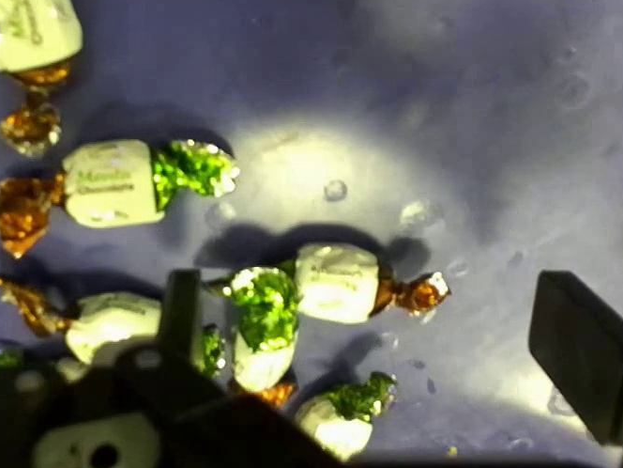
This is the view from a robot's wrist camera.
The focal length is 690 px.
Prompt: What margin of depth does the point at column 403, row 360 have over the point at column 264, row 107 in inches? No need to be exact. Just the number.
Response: 2

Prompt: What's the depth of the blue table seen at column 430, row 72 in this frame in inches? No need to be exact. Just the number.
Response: 6

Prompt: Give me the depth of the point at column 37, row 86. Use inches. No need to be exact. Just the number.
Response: 5

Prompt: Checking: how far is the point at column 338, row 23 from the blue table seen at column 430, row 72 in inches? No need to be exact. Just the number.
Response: 1

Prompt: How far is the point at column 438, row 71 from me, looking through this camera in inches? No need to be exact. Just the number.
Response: 6

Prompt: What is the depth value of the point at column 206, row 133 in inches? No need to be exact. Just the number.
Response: 6

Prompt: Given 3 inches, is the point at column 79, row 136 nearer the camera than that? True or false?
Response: False

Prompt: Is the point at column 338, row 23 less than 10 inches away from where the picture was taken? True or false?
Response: True

